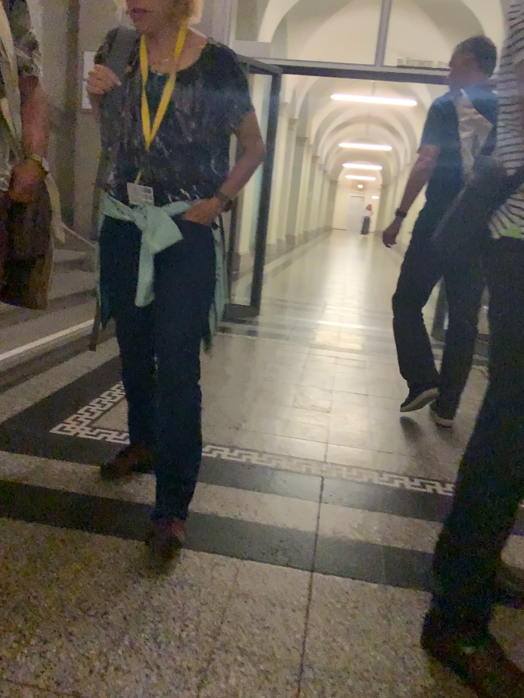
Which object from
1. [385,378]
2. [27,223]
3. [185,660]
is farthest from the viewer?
[385,378]

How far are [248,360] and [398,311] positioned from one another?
117 centimetres

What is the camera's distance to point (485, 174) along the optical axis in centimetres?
129

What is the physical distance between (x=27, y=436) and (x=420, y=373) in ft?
5.88

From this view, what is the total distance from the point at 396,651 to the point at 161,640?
539 millimetres

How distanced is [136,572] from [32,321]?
2261 mm

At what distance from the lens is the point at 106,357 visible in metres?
3.36

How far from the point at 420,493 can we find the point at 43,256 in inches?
60.2

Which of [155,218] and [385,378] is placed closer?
[155,218]

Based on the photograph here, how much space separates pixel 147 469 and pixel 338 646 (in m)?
0.97

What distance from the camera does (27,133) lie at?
1.53m

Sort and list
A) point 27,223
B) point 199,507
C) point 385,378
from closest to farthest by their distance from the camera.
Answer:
point 27,223, point 199,507, point 385,378

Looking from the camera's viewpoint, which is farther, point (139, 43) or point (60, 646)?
point (139, 43)

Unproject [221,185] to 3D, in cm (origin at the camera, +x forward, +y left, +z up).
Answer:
(175, 12, 47)

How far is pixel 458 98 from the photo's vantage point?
242 centimetres

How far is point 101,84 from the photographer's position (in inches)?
65.7

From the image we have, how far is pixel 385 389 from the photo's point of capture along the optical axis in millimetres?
3371

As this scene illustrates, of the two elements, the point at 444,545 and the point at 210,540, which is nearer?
the point at 444,545

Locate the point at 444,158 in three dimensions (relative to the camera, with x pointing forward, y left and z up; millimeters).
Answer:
(2564, -814, 812)

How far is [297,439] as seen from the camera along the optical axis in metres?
2.54

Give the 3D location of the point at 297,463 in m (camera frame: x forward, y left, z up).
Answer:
(2.30, -0.14, -0.48)

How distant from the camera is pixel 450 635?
1312mm

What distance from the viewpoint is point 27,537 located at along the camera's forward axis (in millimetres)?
1624
